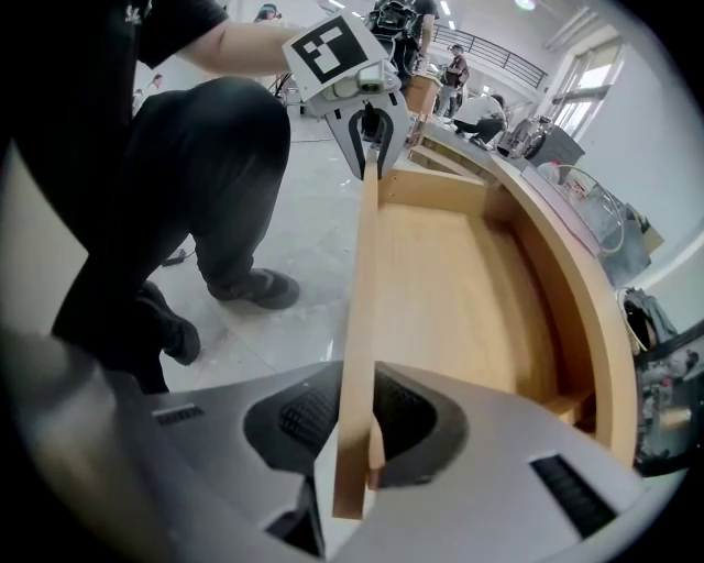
Checking: how far is the drawer at (x=473, y=297) from my camera right now in centimeters? No need to be exact. Digits only.

17

how far away is the drawer at (x=473, y=297) from the point at (x=443, y=272)
Use centimeters. No need to be exact. Digits only.

5

Find the distance between the point at (x=501, y=240) and the camera. Use centimeters. No need to be exact. Digits only.

22

From where this photo was taken, how far away is the point at (x=353, y=427) in centimeters? No need to be exact. Digits only.

7

